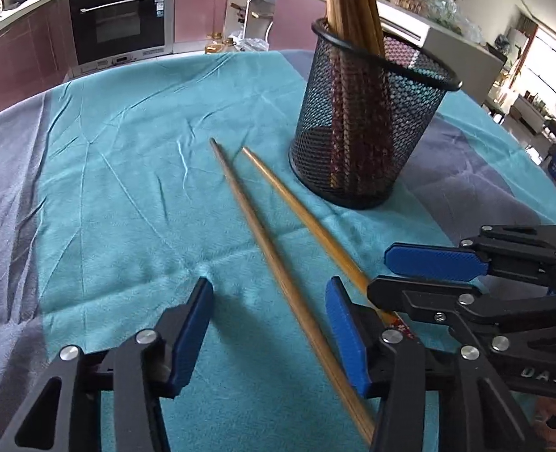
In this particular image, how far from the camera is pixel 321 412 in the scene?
99mm

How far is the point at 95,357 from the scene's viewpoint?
65 mm

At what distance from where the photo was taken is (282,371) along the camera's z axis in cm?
10.8

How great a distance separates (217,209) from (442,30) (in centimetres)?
80.4

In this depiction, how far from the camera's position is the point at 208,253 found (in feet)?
0.444

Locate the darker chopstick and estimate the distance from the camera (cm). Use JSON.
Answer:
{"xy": [267, 247], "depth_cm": 14.1}

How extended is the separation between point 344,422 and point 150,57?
2461mm

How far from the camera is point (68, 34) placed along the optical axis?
3.937 ft

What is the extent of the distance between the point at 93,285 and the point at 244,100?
0.610ft

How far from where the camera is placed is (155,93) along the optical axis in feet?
0.681

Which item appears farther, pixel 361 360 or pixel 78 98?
pixel 78 98

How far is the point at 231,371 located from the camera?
104mm

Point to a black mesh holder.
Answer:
[365,117]

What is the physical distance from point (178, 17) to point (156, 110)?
7.166ft

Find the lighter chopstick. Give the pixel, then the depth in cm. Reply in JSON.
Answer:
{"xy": [303, 211], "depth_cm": 15.9}

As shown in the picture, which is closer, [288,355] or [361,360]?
[361,360]

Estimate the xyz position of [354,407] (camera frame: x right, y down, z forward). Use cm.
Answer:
(3.5, 8.1, 10.0)

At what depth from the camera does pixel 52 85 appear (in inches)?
44.94

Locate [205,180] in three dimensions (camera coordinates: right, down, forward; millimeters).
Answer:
(-44, -27, 162)

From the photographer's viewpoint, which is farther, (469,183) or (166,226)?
(469,183)
